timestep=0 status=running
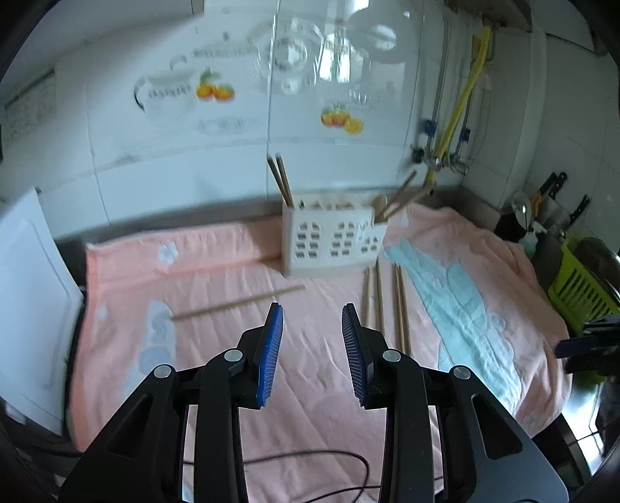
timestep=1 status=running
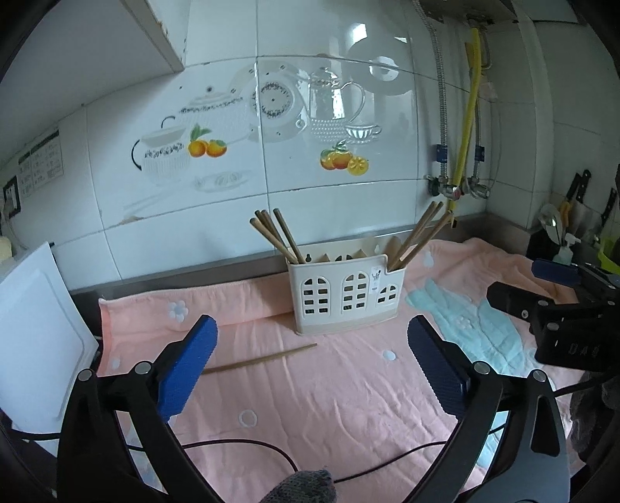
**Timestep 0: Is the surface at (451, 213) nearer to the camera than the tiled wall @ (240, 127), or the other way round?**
The tiled wall @ (240, 127) sits closer.

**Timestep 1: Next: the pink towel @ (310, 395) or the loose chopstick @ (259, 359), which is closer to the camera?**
the pink towel

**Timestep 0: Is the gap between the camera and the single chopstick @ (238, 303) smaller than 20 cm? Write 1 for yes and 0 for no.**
0

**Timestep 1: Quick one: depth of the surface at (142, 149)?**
I'd estimate 29.7 cm.

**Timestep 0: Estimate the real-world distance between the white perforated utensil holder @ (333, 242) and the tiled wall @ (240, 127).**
25.6 cm or so.

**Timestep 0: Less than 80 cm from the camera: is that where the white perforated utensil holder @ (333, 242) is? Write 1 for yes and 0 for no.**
1

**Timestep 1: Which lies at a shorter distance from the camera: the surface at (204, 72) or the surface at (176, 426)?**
The surface at (176, 426), I think.

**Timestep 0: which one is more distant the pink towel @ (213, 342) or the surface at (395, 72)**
I think the surface at (395, 72).

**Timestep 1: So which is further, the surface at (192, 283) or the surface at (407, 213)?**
Probably the surface at (407, 213).

